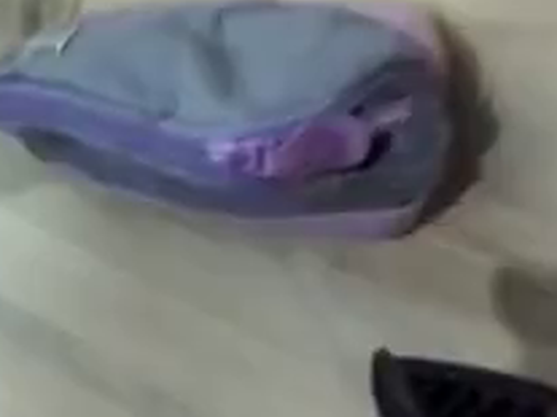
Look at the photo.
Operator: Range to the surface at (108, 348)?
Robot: Close to 475 mm.
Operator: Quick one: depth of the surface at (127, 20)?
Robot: Somewhere near 365 mm.
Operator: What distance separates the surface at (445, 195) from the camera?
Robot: Looks like 363 mm.
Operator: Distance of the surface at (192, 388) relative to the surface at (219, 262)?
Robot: About 61 mm.
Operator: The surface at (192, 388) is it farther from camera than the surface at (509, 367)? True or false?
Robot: True.
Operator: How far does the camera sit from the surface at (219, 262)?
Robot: It's about 428 mm away.
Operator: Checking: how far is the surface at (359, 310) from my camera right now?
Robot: Depth: 385 mm.
